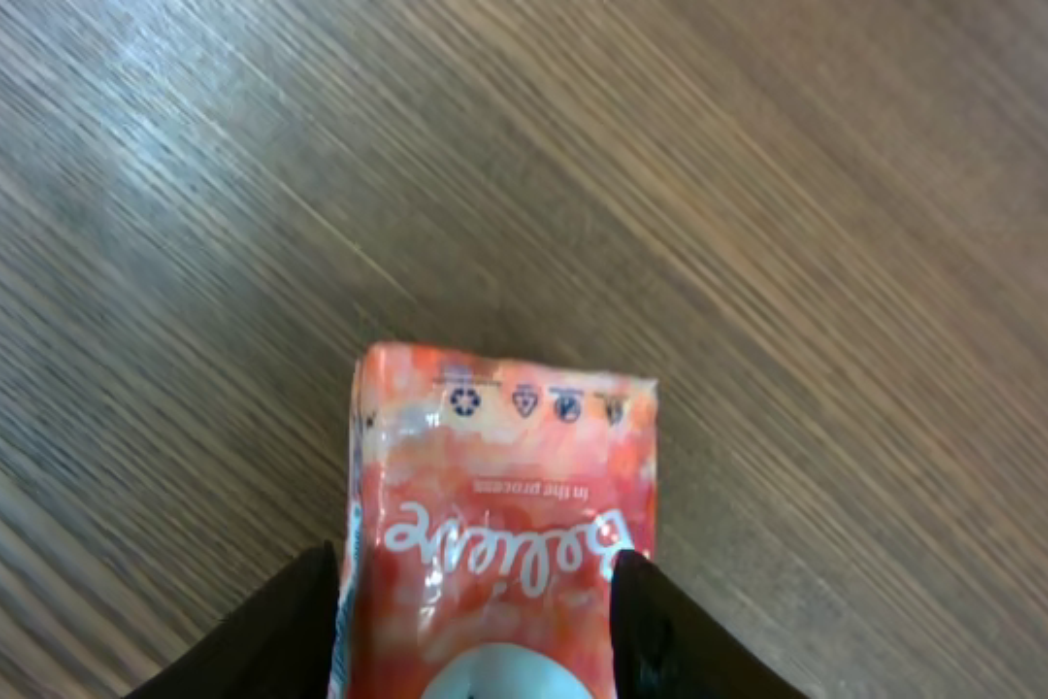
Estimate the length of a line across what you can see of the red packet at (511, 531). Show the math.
True size ≈ 4.9 cm
Endpoints: (350, 519), (654, 543)
Apparent size = sqrt((654 - 350)^2 + (543 - 519)^2) = 305 px
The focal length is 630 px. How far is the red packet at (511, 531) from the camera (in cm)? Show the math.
Depth = focal length * true size / apparent size = 630 * 4.9 / 305 = 10.1 cm
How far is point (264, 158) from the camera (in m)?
0.13
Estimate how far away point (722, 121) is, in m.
0.15
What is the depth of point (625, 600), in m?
0.09
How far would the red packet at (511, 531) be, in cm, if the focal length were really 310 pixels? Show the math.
Depth = focal length * true size / apparent size = 310 * 4.9 / 305 = 5.0 cm
